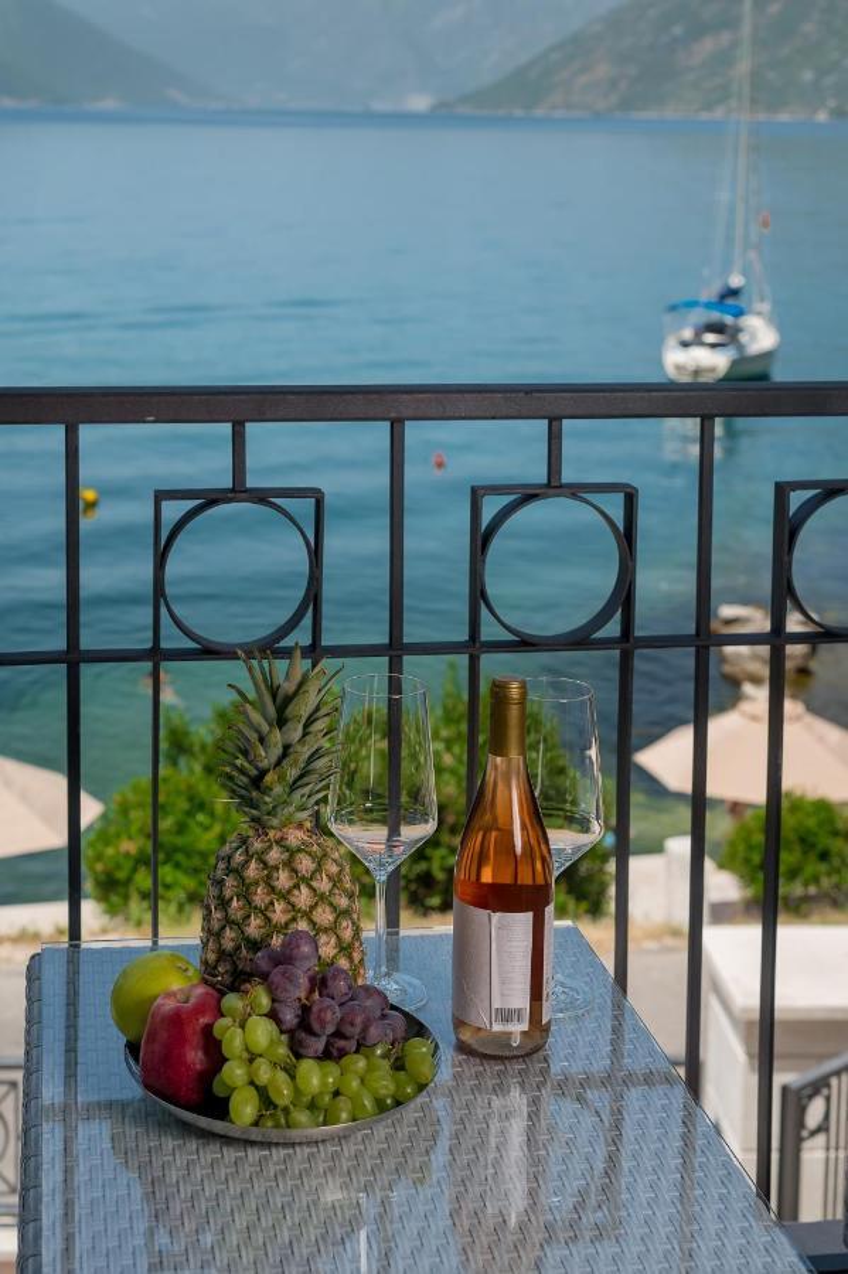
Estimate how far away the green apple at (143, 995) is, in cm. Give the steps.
Endpoints: (185, 957), (116, 1028)
Real span ≈ 7.9 cm
Span in pixels = sqrt((185 - 116)^2 + (1028 - 957)^2) = 99 px
Focal length ≈ 3190 px
Depth = focal length * real span / span in pixels = 3190 * 7.9 / 99 = 254.6 cm
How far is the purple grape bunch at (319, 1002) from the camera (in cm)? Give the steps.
Endpoints: (285, 935), (358, 1051)
Real span ≈ 10.4 cm
Span in pixels = sqrt((358 - 285)^2 + (1051 - 935)^2) = 137 px
Depth = focal length * real span / span in pixels = 3190 * 10.4 / 137 = 242.2 cm
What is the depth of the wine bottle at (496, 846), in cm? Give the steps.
Endpoints: (503, 678), (503, 1059)
Real span ≈ 30.6 cm
Span in pixels = 1059 - 678 = 381 px
Depth = focal length * real span / span in pixels = 3190 * 30.6 / 381 = 256.2 cm
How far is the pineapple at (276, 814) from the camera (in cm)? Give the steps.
Endpoints: (246, 654), (261, 952)
Real span ≈ 23.7 cm
Span in pixels = sqrt((261 - 246)^2 + (952 - 654)^2) = 298 px
Depth = focal length * real span / span in pixels = 3190 * 23.7 / 298 = 253.7 cm
